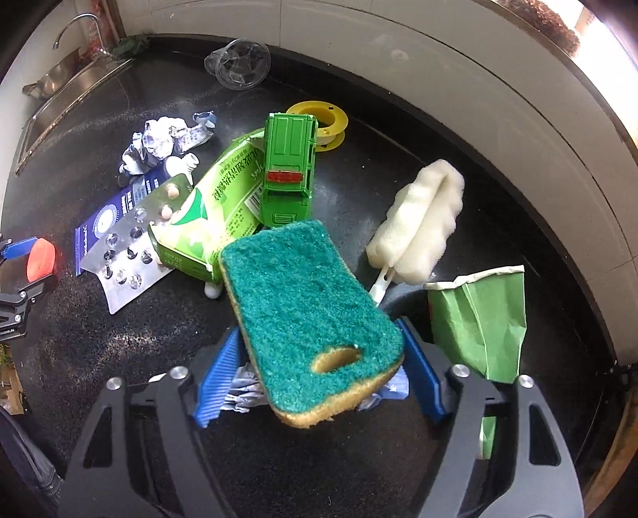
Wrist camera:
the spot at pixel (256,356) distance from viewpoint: 3.6 inches.
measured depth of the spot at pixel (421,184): 5.5 inches.
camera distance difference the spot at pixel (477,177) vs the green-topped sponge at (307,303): 2.8 inches.
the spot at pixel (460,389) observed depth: 2.5 inches.
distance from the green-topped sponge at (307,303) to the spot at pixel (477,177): 7.4 inches.
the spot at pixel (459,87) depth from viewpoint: 5.4 inches.
